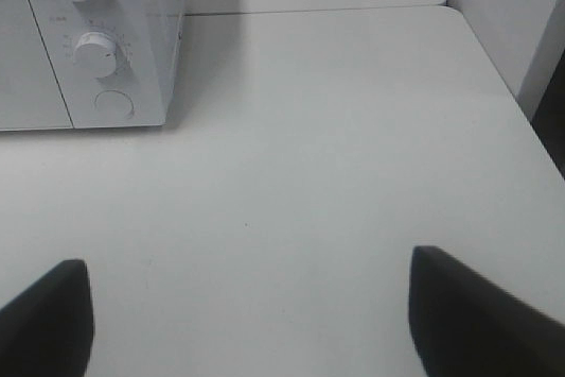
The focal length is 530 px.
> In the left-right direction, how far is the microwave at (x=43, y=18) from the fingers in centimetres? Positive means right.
-16.0
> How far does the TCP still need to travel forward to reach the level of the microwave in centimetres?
36.1
